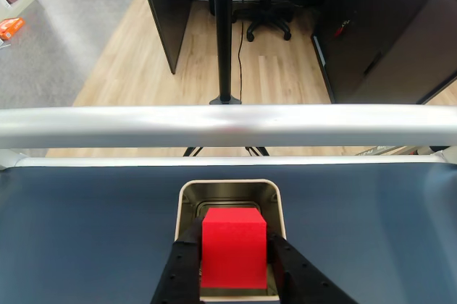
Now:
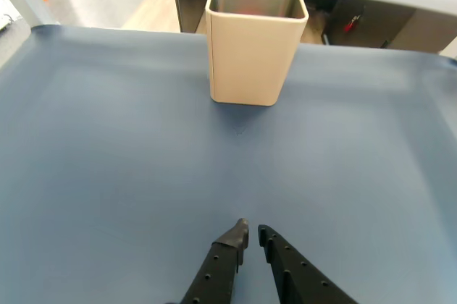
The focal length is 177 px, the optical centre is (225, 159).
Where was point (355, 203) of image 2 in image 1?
out of view
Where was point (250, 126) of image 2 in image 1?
hidden
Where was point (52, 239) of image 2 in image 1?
out of view
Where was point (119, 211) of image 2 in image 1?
out of view
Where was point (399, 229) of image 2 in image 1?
out of view
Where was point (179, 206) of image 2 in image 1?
out of view
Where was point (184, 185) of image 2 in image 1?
out of view
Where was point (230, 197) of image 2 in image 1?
out of view
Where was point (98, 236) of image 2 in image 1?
out of view
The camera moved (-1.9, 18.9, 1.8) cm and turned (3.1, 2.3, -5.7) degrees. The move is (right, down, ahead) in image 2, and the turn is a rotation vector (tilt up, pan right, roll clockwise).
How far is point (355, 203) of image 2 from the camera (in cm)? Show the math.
In image 1: out of view, so can't triangulate
Depth ≈ 16.0 cm
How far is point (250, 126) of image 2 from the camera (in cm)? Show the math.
In image 1: hidden, so can't triangulate
Depth ≈ 19.1 cm
